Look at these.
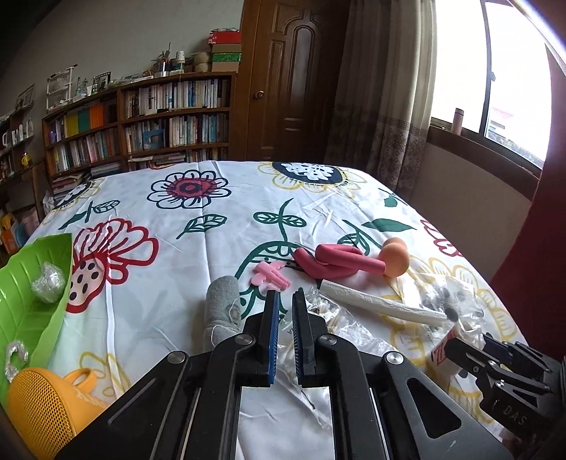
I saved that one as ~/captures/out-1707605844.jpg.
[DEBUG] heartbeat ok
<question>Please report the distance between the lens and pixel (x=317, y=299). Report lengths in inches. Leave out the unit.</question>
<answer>7.5</answer>
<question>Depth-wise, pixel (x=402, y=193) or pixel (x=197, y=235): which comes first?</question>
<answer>pixel (x=197, y=235)</answer>
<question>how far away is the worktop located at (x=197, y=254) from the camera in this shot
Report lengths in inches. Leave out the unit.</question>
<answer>8.7</answer>
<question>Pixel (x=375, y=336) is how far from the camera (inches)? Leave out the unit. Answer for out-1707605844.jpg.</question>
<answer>6.6</answer>
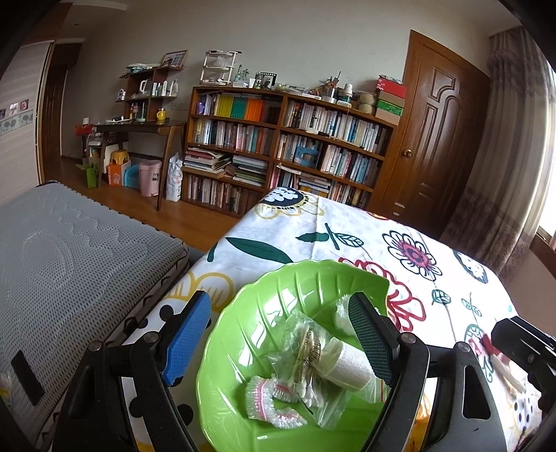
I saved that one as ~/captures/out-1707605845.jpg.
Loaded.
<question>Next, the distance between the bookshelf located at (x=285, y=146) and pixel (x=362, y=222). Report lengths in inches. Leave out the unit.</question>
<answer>49.1</answer>
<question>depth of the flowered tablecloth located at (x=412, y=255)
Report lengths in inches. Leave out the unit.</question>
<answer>15.1</answer>
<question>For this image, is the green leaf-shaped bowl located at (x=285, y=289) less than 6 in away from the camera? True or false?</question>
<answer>False.</answer>
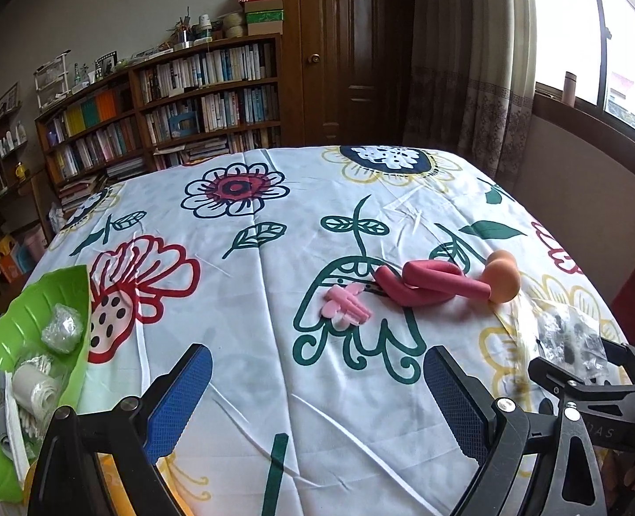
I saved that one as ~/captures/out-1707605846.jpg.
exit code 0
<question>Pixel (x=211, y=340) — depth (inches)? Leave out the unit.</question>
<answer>7.1</answer>
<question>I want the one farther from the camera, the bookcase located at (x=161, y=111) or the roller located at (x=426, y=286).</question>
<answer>bookcase</answer>
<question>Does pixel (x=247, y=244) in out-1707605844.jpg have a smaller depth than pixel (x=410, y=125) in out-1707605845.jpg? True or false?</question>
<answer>True.</answer>
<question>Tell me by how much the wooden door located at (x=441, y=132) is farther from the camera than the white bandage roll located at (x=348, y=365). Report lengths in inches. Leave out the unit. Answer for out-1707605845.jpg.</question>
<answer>43.5</answer>
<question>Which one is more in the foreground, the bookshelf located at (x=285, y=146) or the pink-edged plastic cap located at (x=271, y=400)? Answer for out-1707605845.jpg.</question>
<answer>pink-edged plastic cap</answer>
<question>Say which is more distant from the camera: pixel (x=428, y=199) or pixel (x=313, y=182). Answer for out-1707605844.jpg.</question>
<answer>pixel (x=428, y=199)</answer>
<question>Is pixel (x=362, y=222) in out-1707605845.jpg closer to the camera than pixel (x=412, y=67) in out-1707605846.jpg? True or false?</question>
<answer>True.</answer>
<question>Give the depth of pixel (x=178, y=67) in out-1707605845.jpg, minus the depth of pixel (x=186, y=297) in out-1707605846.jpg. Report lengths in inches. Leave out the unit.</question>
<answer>47.1</answer>
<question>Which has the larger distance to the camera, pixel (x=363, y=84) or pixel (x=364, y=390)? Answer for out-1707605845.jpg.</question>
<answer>pixel (x=363, y=84)</answer>
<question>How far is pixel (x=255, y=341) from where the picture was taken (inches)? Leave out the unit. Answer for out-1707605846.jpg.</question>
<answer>7.1</answer>
